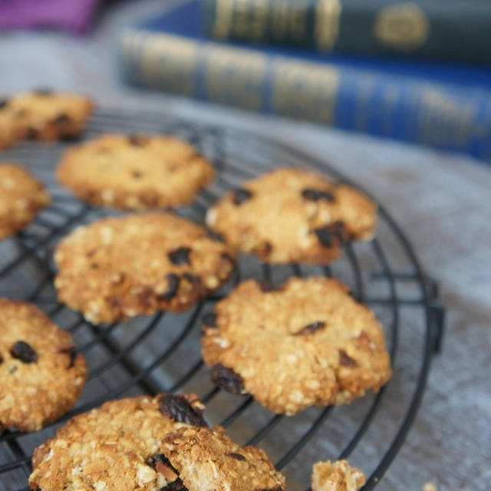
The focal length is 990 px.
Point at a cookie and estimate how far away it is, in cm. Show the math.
Pixel: (295, 344)
Edges: (203, 337), (387, 354)
Apparent size = sqrt((387 - 203)^2 + (354 - 337)^2) = 185 px
Real size ≈ 6.8 cm
Depth = focal length * real size / apparent size = 990 * 6.8 / 185 = 36.4 cm
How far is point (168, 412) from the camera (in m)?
0.344
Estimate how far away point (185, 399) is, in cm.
34.8
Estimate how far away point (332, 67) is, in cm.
51.6
